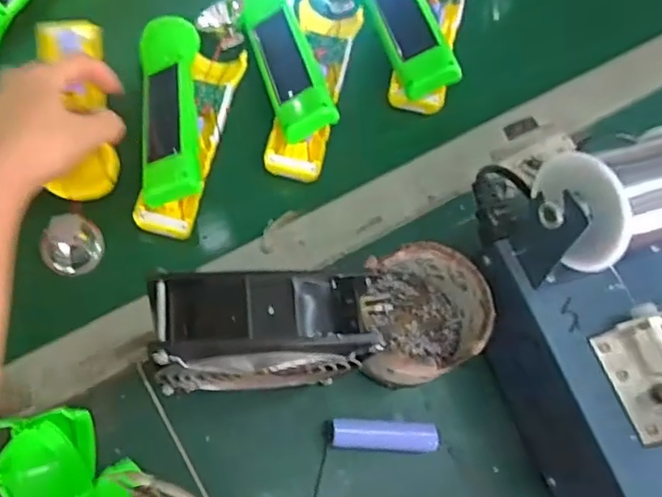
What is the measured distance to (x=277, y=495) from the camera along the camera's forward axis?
0.36 meters

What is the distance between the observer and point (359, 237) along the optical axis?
44.4 centimetres

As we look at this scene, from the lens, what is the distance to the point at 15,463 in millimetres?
297

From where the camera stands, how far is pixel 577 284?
38.6 centimetres

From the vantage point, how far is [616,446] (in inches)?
13.92

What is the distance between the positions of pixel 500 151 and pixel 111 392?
0.35 meters

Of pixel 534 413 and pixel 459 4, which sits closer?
pixel 534 413

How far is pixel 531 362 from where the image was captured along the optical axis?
1.255 ft

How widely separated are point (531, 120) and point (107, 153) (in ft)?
1.10

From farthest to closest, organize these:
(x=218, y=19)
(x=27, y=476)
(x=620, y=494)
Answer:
(x=218, y=19) > (x=620, y=494) > (x=27, y=476)

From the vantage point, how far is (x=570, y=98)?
1.750ft

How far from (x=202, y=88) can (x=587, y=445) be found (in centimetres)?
34.3

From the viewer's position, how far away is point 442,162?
19.05 inches

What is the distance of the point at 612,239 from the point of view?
0.34 m

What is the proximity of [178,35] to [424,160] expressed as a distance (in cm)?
21.5

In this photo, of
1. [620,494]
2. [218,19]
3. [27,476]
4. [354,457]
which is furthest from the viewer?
[218,19]

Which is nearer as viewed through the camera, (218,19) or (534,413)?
(534,413)

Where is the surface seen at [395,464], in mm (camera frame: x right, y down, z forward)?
(37, 141, 391)

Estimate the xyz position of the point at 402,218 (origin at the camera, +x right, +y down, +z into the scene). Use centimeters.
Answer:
(4.7, -2.1, 45.9)

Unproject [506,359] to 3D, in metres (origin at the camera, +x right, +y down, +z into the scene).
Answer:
(0.106, 0.072, 0.403)

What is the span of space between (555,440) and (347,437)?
12.2 centimetres

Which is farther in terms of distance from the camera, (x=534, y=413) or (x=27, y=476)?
(x=534, y=413)

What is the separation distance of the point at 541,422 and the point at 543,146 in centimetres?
22.5
